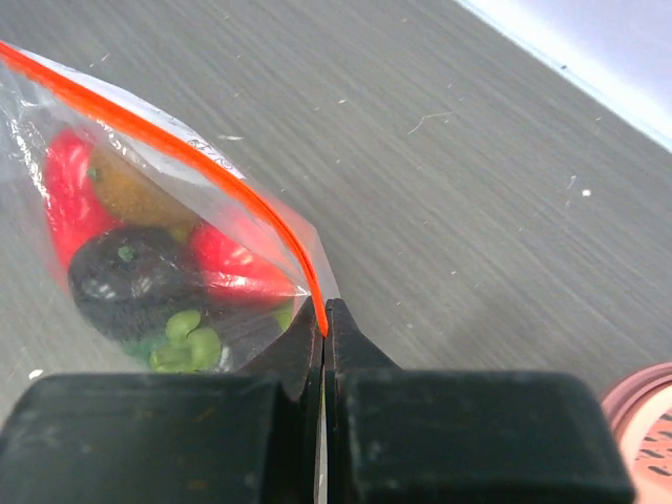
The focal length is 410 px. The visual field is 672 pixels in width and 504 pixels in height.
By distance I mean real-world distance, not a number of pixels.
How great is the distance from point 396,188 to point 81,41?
39.8cm

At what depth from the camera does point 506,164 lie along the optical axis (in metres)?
0.41

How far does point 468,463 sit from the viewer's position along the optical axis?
0.03 m

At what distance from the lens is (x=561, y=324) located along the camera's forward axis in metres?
0.35

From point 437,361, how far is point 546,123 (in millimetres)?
281

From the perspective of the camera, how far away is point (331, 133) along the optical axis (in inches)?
16.56

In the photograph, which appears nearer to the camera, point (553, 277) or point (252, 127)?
point (553, 277)

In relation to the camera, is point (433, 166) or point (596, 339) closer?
point (596, 339)

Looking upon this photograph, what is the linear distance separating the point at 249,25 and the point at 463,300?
0.39m

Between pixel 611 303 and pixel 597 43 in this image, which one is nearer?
pixel 611 303

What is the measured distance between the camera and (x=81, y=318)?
1.136 ft

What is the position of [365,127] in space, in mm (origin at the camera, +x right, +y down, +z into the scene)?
(37, -133, 424)

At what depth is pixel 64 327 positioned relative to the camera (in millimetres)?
345

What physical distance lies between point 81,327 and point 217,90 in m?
0.27

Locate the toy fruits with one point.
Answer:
(131, 278)

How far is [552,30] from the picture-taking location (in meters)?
0.46

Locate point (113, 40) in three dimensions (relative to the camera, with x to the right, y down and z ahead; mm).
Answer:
(-248, -248, 467)

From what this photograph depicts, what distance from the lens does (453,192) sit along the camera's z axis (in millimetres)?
397
